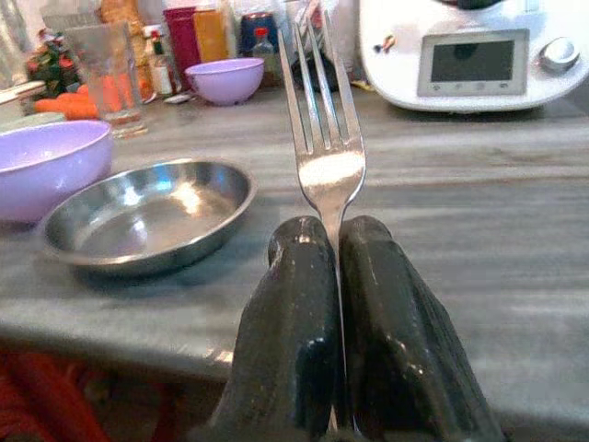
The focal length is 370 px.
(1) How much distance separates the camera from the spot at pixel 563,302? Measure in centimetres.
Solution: roughly 19.5 cm
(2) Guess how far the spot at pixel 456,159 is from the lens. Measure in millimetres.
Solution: roughly 368 mm
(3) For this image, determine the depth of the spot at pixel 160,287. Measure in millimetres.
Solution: roughly 235 mm
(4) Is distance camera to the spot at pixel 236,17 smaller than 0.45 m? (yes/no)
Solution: no
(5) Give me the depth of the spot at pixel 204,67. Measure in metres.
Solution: roughly 0.708 m
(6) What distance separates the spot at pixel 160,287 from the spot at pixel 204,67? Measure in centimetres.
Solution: roughly 58.1 cm
